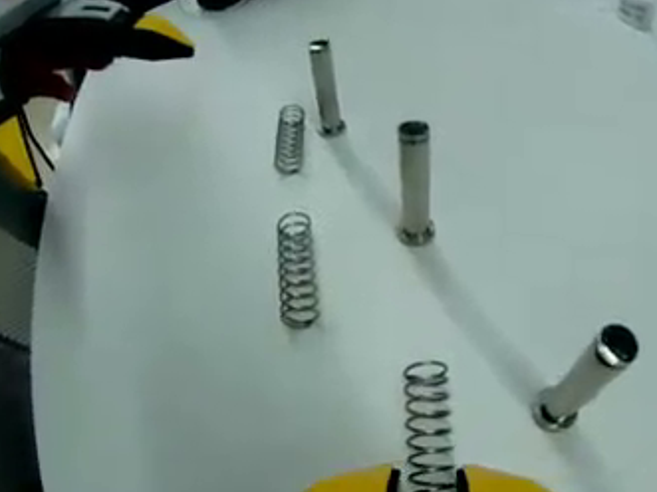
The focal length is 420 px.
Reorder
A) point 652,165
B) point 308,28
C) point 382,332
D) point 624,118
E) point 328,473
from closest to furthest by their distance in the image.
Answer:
point 328,473
point 382,332
point 652,165
point 624,118
point 308,28

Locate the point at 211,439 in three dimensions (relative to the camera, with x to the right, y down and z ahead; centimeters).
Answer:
(-4.8, 7.1, 14.4)

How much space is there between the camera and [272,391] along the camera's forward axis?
0.15 metres

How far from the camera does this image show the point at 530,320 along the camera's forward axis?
148 millimetres

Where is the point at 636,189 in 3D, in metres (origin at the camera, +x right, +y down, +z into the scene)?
(0.163, -0.034, 0.180)

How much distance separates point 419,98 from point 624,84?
168mm

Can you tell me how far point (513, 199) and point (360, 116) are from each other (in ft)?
0.37

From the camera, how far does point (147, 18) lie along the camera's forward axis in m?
0.23

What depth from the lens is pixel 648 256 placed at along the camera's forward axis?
15.4cm

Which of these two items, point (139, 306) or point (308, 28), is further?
point (308, 28)

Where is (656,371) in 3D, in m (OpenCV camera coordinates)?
(0.125, 0.049, 0.121)

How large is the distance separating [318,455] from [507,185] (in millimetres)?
154

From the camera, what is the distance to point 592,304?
0.15 meters

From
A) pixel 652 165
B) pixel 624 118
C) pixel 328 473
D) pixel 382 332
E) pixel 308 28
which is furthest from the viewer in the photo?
pixel 308 28

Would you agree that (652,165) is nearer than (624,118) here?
Yes

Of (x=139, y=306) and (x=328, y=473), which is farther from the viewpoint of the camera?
(x=139, y=306)

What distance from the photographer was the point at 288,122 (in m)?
0.25

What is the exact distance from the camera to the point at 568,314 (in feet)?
0.48

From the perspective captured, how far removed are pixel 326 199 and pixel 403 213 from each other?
0.05 m

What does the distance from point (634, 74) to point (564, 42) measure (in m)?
0.07

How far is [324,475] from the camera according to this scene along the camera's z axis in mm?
129

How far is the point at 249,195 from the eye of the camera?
22.3 centimetres

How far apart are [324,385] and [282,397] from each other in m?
0.02
